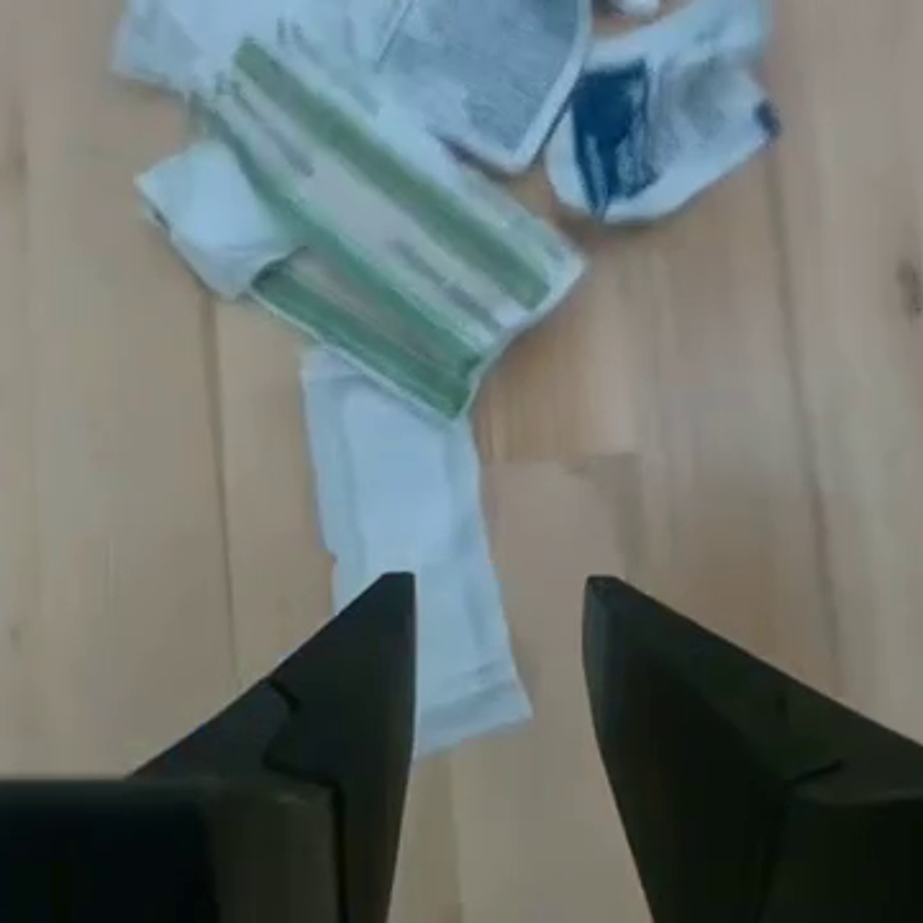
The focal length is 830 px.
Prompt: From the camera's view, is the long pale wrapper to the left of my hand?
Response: yes

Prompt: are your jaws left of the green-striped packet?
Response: no

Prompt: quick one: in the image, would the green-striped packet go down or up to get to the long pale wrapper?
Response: down

